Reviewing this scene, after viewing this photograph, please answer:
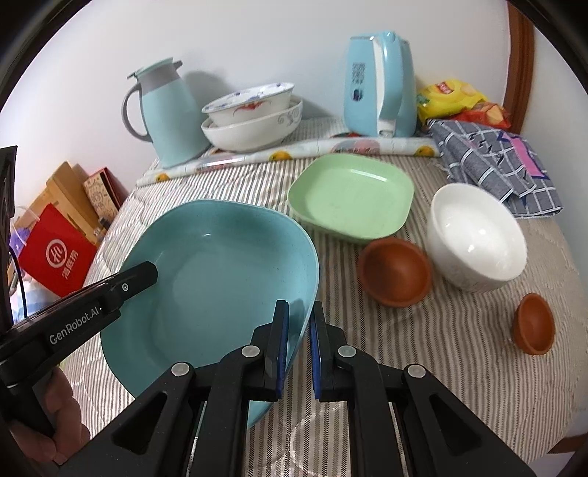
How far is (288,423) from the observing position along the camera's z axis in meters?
0.148

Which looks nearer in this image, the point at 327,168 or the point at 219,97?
the point at 327,168

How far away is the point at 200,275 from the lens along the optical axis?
0.508 feet

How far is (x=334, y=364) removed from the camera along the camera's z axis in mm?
73

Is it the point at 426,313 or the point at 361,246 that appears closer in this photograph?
the point at 426,313

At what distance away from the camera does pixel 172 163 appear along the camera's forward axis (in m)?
0.406

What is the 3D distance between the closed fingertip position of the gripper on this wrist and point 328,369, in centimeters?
6.0

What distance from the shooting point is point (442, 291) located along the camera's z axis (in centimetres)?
19.6

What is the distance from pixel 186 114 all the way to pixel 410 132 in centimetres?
43.7

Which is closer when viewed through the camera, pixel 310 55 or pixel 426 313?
pixel 426 313

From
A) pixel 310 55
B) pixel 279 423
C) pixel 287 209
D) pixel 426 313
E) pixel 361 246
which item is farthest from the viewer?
pixel 310 55

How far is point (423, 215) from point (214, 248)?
0.804 feet

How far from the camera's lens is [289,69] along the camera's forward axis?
374mm

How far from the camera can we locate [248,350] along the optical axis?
0.076 meters

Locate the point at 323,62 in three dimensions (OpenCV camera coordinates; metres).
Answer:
(0.052, -0.401, 0.356)

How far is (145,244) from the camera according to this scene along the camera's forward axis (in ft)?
0.491

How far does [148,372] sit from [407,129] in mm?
478

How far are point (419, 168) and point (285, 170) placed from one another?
21.7 cm

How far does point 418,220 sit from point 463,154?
0.444 ft

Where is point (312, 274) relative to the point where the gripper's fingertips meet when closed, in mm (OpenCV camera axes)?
(7, -23, -7)

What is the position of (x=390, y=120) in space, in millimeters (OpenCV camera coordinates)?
(152, -215, 308)

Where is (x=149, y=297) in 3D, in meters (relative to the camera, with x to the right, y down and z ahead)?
(-0.117, 0.037, 0.147)

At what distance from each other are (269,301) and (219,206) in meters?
0.079

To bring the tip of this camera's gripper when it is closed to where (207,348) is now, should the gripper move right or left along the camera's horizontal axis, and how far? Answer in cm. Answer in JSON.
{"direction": "left", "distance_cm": 6.1}

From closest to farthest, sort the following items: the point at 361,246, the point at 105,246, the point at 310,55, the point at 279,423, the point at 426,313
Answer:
the point at 279,423, the point at 426,313, the point at 361,246, the point at 105,246, the point at 310,55

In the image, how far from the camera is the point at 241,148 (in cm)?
34.7

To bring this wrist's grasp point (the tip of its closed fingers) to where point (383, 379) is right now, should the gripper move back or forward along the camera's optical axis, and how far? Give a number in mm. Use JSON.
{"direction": "back", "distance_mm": 64}
